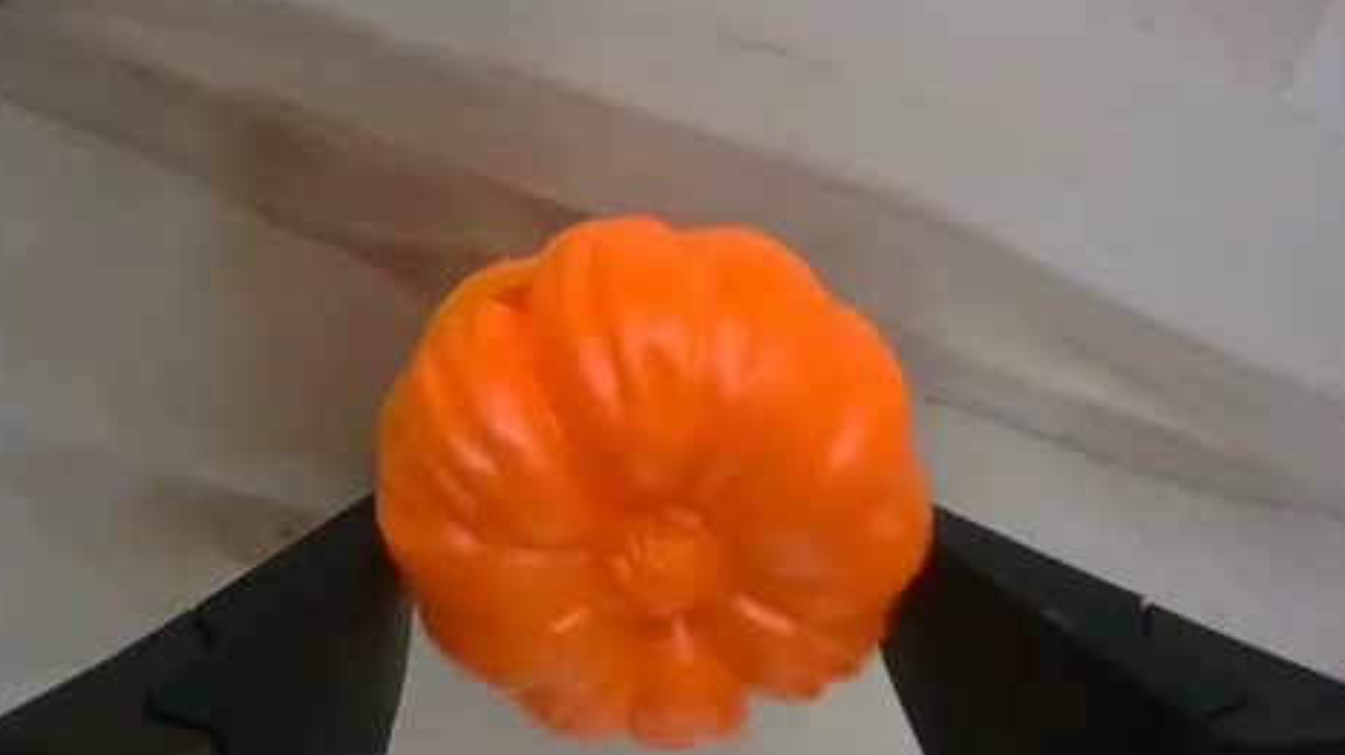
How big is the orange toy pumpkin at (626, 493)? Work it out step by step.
Real size ≈ 4.9 cm
Edge pixels: (413, 593), (898, 366)
Apparent size = sqrt((898 - 413)^2 + (593 - 366)^2) = 535 px
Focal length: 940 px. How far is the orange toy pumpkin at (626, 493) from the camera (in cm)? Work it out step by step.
Depth = focal length * real size / apparent size = 940 * 4.9 / 535 = 8.6 cm
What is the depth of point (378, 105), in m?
0.10
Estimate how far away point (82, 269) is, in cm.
10.4
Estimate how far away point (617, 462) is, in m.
0.08
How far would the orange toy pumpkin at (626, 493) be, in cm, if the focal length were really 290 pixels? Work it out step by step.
Depth = focal length * real size / apparent size = 290 * 4.9 / 535 = 2.7 cm
